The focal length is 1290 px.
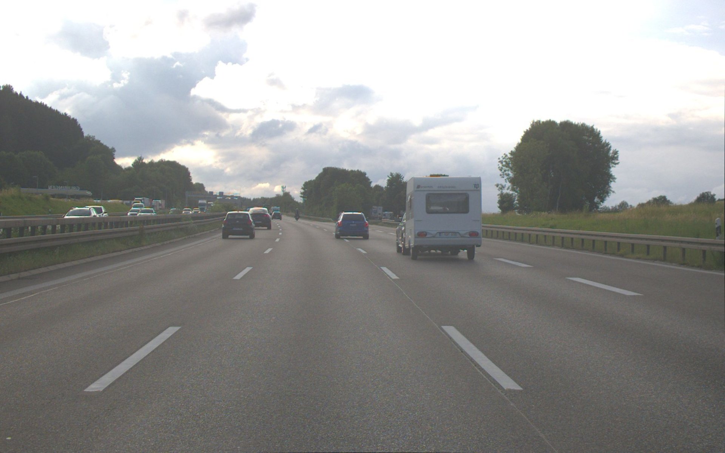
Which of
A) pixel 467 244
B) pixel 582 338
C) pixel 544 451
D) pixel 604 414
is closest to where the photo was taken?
pixel 544 451

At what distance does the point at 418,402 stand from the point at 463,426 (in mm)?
1187

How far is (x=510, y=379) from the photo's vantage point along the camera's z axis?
37.8 feet

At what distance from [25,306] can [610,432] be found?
506 inches

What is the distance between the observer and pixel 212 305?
1998 centimetres

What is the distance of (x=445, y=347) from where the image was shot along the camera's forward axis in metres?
14.1

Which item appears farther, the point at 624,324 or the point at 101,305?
the point at 101,305

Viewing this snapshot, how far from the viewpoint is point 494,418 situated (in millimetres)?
9340

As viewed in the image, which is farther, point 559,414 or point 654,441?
point 559,414

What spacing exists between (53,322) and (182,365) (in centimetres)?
506

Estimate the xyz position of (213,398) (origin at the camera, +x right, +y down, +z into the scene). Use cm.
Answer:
(-116, 140, 1026)

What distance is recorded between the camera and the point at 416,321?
17437mm

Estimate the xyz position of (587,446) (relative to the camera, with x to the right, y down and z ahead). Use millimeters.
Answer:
(1449, 1419, 8244)

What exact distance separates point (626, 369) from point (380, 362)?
7.74ft

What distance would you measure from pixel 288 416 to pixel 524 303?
11515mm

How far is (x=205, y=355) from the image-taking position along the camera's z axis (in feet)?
43.8

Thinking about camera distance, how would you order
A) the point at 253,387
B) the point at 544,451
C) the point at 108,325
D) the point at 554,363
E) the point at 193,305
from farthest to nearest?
the point at 193,305 → the point at 108,325 → the point at 554,363 → the point at 253,387 → the point at 544,451

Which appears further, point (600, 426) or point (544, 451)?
point (600, 426)

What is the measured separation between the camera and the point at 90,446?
27.1ft

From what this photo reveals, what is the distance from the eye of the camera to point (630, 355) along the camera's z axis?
1355 cm

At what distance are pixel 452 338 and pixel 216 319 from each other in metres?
3.83

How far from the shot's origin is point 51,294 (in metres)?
22.5

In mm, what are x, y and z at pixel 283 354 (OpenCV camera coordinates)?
(-797, 1368, 13465)
